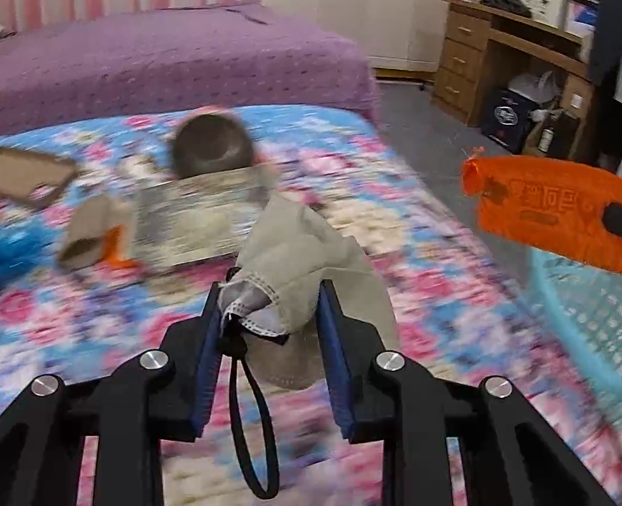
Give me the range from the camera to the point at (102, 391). 6.3 cm
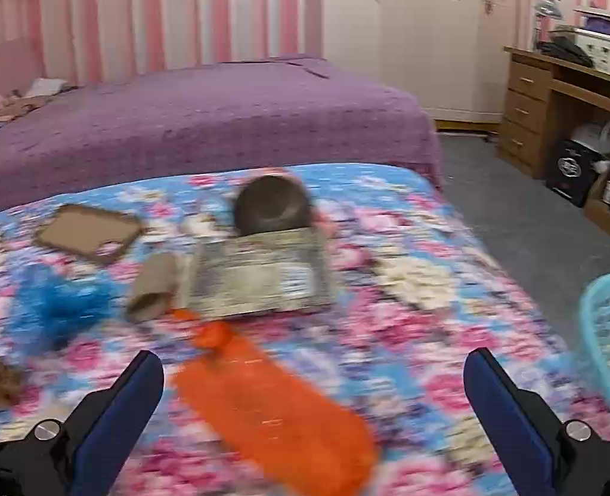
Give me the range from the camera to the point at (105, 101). 129.0 cm
